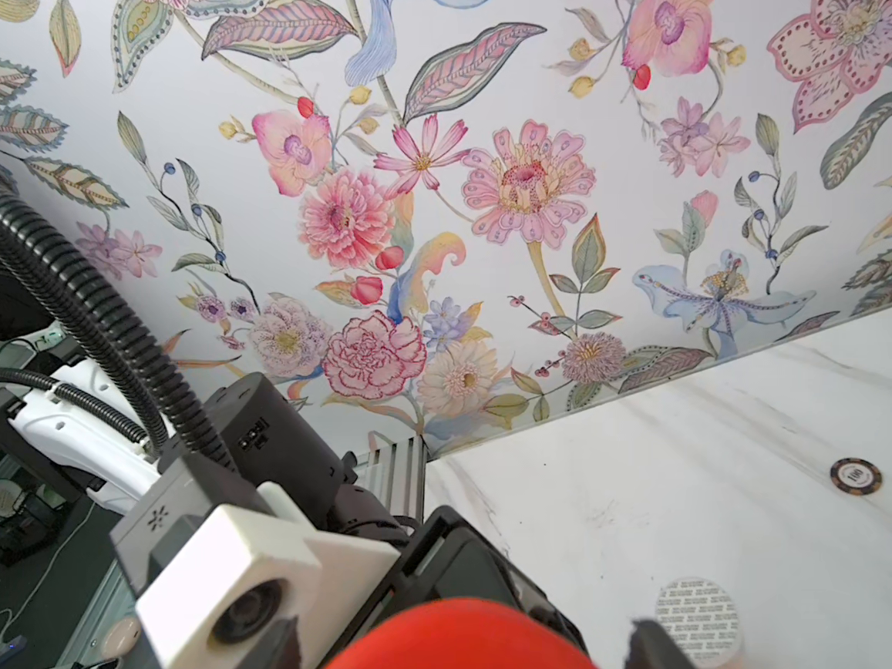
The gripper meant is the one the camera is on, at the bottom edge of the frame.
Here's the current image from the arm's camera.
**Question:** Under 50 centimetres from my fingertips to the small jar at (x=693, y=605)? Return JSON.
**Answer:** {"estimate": true}

